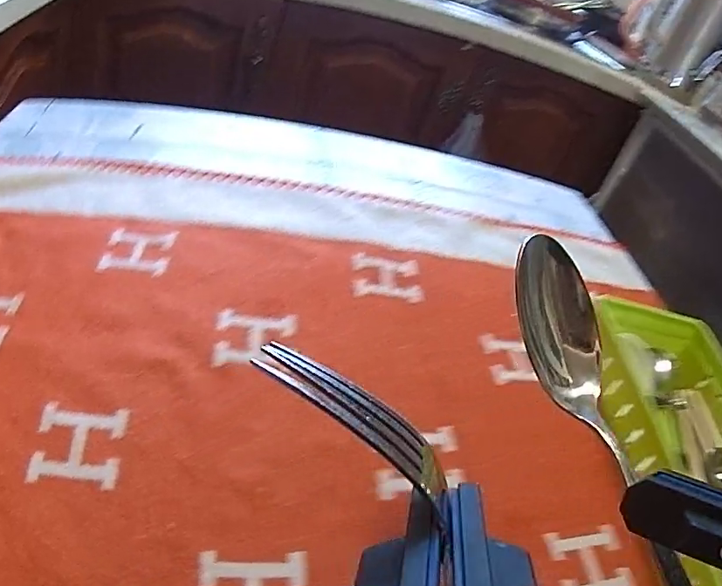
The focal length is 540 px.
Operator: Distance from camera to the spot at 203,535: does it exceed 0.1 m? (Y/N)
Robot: Y
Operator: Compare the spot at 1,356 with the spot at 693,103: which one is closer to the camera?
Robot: the spot at 1,356
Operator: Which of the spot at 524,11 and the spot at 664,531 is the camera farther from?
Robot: the spot at 524,11
